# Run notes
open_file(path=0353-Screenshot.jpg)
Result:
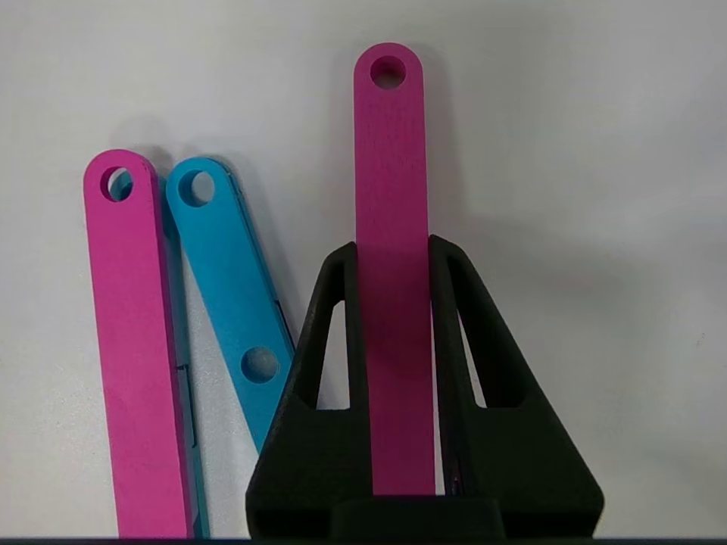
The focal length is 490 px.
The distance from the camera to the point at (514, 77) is 133 mm.
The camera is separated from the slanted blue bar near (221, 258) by 133 mm.
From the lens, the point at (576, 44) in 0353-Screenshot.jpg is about 131 mm away.
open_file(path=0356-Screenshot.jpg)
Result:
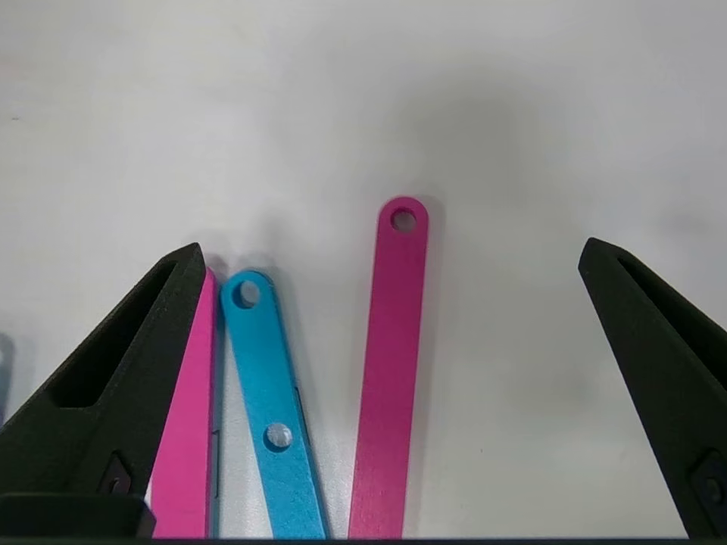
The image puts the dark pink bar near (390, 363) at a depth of 167 mm.
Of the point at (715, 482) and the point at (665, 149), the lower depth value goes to the point at (715, 482).
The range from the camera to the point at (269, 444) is 169 mm.
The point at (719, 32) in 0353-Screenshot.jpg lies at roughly 129 mm from the camera.
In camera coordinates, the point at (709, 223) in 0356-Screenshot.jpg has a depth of 170 mm.
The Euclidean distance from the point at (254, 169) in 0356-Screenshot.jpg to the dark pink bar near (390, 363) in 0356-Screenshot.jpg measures 87 mm.
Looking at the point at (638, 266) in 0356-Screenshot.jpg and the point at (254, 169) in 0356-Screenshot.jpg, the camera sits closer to the point at (638, 266) in 0356-Screenshot.jpg.
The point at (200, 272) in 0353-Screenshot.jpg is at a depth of 133 mm.
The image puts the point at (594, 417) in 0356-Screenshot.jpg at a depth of 166 mm.
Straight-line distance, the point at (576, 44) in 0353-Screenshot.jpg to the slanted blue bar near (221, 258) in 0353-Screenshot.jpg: 110 mm.
